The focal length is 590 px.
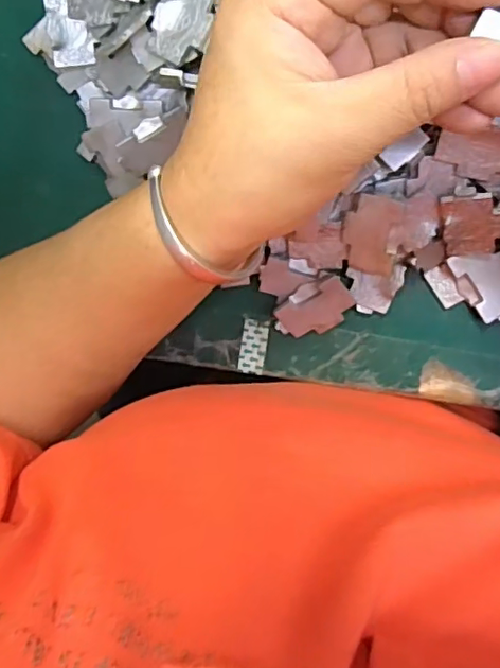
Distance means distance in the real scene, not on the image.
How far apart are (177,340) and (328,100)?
174 millimetres

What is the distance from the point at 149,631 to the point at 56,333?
11.1 cm

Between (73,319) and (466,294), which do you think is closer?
(73,319)

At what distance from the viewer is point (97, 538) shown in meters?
0.179

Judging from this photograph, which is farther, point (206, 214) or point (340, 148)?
point (206, 214)

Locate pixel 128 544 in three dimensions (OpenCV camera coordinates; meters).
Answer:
(-0.034, 0.057, 0.181)

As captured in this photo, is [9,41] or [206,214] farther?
[9,41]

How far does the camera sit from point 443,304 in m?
0.283

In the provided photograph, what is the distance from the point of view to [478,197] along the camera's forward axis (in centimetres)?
23.6

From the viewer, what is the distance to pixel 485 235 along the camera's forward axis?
25.3 centimetres

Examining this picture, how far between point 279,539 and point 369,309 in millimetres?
124

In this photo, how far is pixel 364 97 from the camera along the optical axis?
0.159 meters

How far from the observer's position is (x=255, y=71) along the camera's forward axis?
16.0cm

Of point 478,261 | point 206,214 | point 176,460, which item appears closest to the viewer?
point 206,214

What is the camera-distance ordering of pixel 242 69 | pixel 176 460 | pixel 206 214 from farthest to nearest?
pixel 176 460 > pixel 206 214 > pixel 242 69

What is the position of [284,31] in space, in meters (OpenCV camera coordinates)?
(0.010, -0.086, 0.156)

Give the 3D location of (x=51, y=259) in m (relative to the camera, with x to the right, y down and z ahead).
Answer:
(-0.077, -0.030, 0.226)

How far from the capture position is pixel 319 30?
16.1cm

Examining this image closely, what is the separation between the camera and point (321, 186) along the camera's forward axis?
6.81 inches

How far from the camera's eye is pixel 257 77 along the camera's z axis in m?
0.161

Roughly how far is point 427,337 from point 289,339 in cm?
6.6

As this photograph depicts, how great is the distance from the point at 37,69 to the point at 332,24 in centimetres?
18.0

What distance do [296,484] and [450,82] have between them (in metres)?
0.141
